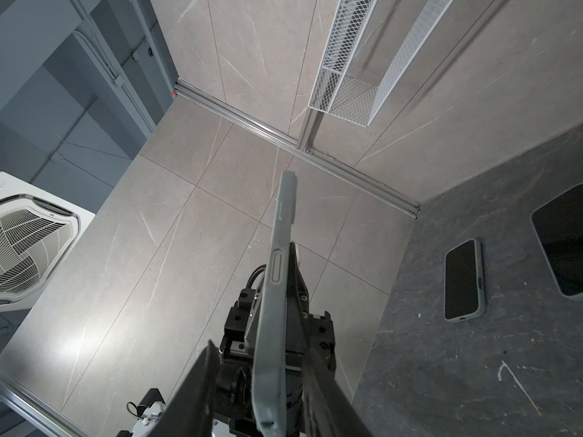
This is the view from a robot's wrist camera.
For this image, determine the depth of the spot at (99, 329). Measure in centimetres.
66 cm.
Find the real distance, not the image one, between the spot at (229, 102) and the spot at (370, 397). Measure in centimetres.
91 cm.
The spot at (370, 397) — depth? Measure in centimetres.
59 cm.
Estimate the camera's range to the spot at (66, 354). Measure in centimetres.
63 cm.
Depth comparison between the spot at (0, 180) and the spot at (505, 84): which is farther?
The spot at (0, 180).
